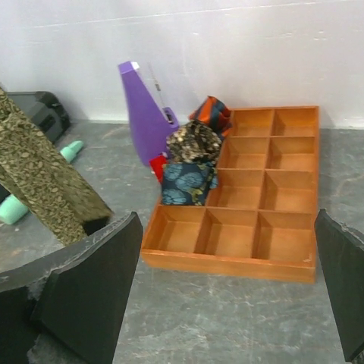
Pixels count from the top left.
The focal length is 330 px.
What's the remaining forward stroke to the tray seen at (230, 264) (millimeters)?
About 121 millimeters.
